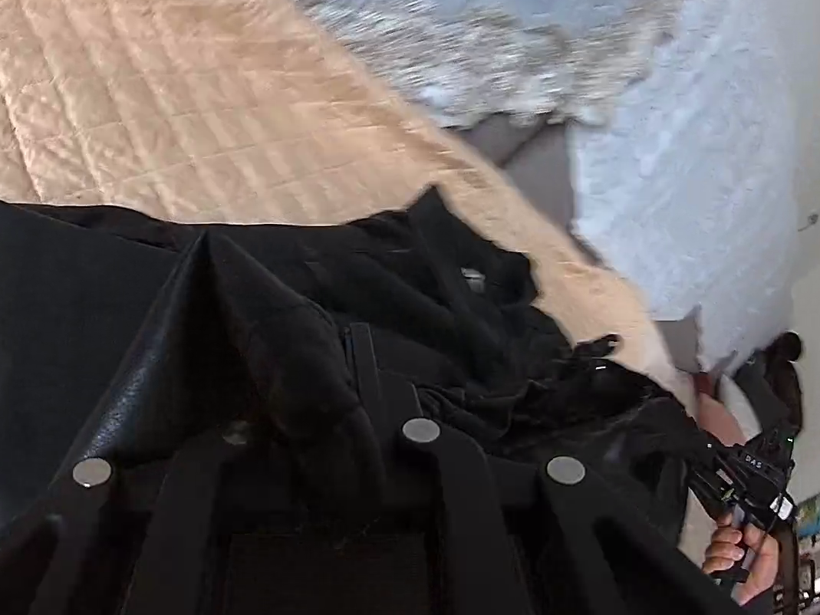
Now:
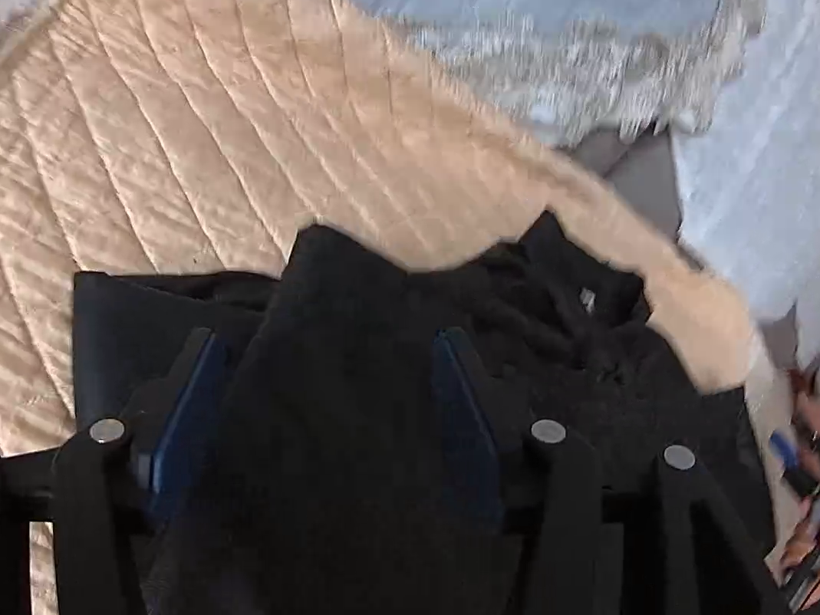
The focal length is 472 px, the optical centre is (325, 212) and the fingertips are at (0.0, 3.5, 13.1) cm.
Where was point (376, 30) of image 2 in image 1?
[277, 1]
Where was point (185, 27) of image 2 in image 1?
out of view
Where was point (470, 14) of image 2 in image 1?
out of view
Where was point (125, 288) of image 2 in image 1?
[13, 212]
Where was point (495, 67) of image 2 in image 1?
[390, 44]
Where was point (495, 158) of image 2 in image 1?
[387, 133]
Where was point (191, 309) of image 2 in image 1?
[76, 236]
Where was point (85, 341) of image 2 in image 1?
out of view
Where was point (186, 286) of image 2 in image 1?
[69, 215]
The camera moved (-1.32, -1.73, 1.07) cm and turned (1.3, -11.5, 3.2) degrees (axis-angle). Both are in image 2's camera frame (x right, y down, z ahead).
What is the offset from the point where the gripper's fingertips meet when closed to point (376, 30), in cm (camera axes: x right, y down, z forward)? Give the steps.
Match in image 1: (277, 1)
Lens distortion: too large to triangulate
Depth ≈ 27.5 cm
Right of the camera ≈ 3.1 cm
Down from the camera ≈ -11.2 cm
Offset = (right, down, depth) − fingertips = (3.1, -11.2, 27.5) − (0.0, 3.5, 13.1) = (3.1, -14.7, 14.4) cm
Is that point where the fingertips would close? no
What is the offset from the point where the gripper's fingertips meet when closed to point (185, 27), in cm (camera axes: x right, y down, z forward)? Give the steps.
Match in image 1: out of view, so can't triangulate
Depth ≈ 24.7 cm
Right of the camera ≈ -8.0 cm
Down from the camera ≈ -10.5 cm
Offset = (right, down, depth) − fingertips = (-8.0, -10.5, 24.7) − (0.0, 3.5, 13.1) = (-8.0, -14.0, 11.6) cm
Is that point where the fingertips would close? no
